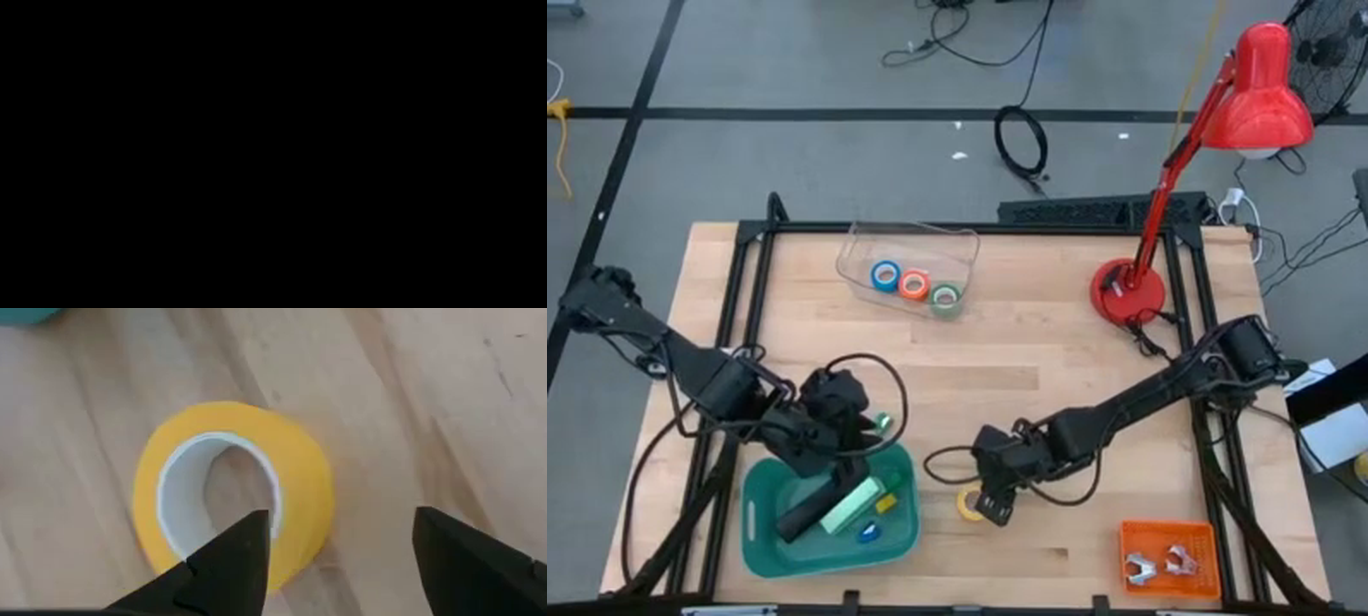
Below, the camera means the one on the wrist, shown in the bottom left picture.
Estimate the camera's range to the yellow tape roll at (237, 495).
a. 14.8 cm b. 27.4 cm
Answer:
a. 14.8 cm
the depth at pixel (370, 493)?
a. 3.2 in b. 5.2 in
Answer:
b. 5.2 in
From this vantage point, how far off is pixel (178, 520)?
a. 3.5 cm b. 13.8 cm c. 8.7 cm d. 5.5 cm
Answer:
b. 13.8 cm
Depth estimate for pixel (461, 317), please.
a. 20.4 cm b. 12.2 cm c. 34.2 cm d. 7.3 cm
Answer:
b. 12.2 cm
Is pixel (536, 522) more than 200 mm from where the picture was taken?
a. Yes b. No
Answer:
b. No
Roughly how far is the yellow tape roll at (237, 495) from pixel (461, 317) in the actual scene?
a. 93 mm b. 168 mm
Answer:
a. 93 mm
